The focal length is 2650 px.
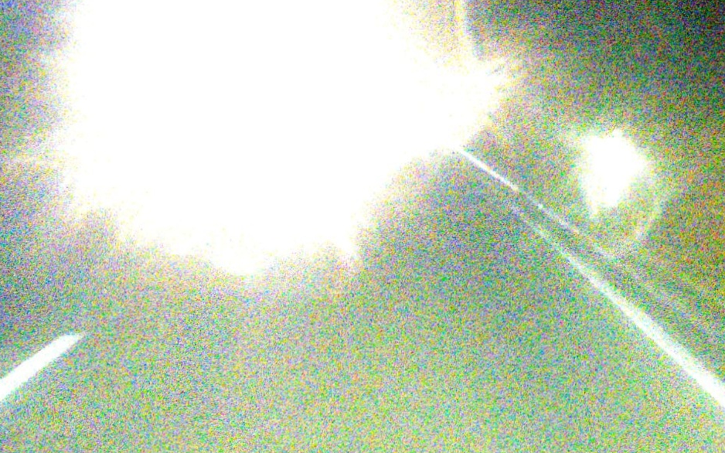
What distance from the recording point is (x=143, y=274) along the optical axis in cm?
2160

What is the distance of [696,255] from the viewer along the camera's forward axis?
22.1 m

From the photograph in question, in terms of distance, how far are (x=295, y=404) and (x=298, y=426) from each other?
576 millimetres

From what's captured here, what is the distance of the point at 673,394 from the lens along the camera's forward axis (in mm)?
13619

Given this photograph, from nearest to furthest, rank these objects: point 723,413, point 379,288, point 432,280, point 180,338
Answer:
point 723,413 < point 180,338 < point 379,288 < point 432,280

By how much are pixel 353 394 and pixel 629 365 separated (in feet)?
5.85

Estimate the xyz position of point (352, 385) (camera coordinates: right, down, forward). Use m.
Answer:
(-0.05, 0.81, 13.74)

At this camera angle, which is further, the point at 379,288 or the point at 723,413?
the point at 379,288

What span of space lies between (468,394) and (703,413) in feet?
3.93

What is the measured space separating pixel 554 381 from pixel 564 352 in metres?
1.77

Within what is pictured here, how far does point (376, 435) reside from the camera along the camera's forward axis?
11617 mm

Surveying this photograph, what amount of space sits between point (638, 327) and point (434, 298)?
2.54 metres

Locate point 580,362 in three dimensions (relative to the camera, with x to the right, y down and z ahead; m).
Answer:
(1.19, 0.74, 14.58)

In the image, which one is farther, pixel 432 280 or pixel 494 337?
pixel 432 280

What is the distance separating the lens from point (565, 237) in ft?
89.9

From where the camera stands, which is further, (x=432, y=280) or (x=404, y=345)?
(x=432, y=280)

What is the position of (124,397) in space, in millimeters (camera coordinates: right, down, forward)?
(-1156, 827, 12955)

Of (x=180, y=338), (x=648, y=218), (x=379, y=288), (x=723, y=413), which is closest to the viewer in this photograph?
(x=723, y=413)

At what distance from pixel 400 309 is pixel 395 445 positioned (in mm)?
6951

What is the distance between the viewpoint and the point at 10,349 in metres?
15.3

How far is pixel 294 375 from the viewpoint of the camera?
46.3 ft

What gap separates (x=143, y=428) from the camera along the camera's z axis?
11850 millimetres

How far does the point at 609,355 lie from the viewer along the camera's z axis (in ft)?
49.9
